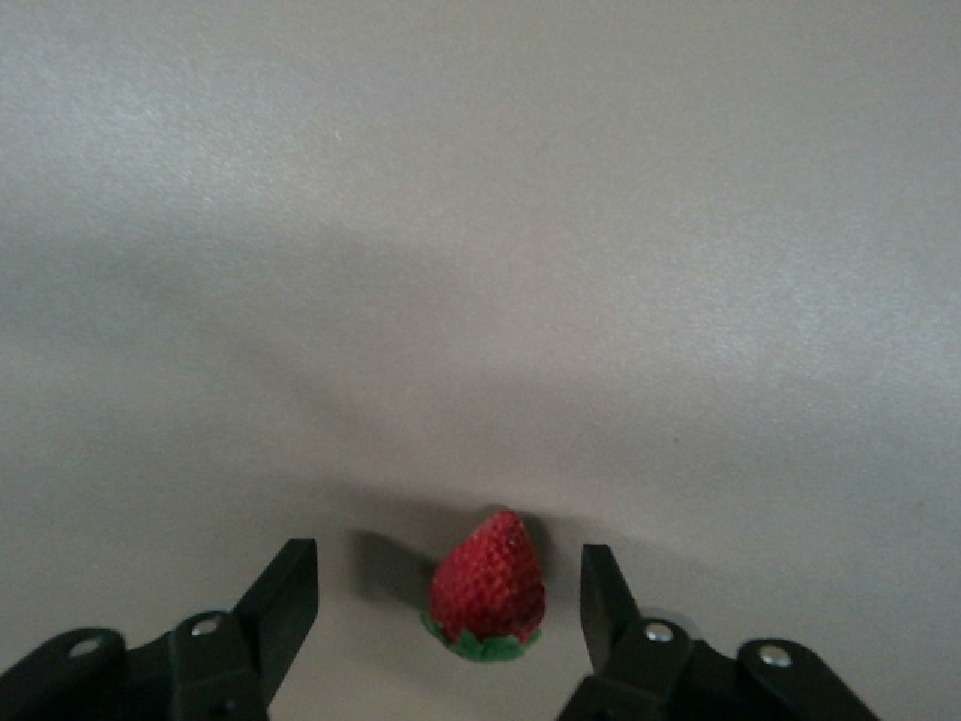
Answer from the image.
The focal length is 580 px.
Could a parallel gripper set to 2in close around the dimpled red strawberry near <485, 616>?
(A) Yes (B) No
(A)
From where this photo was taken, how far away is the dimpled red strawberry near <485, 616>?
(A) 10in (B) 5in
(B)
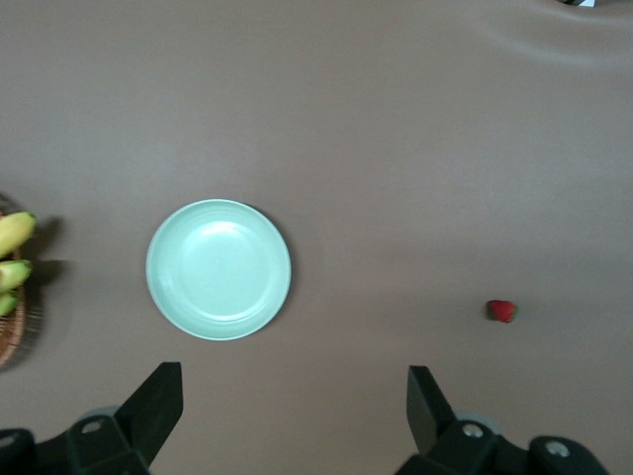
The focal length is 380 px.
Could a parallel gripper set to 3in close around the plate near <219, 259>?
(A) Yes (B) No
(B)
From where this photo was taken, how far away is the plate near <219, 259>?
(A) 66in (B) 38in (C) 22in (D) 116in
(C)
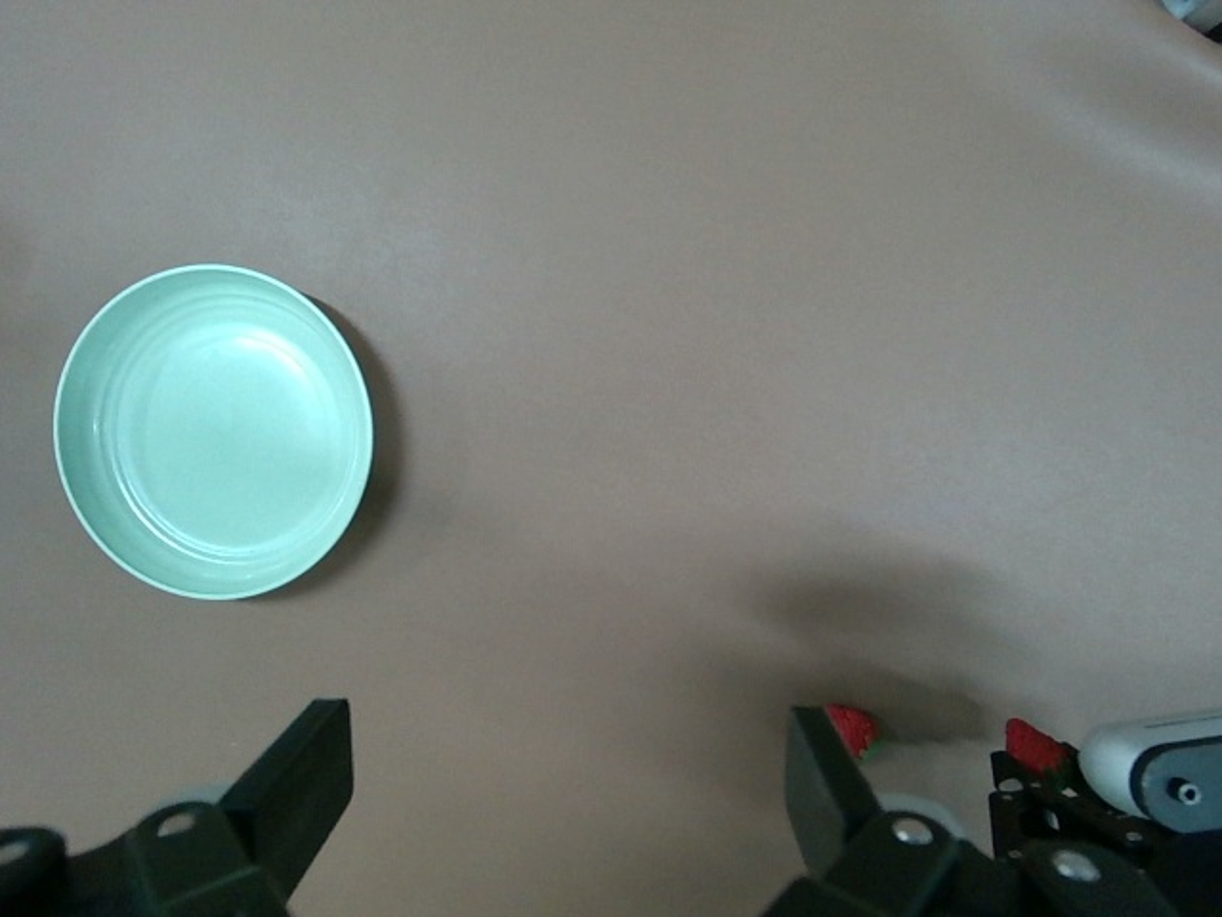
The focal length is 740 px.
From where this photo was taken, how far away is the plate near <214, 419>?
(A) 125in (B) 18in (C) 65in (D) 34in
(B)
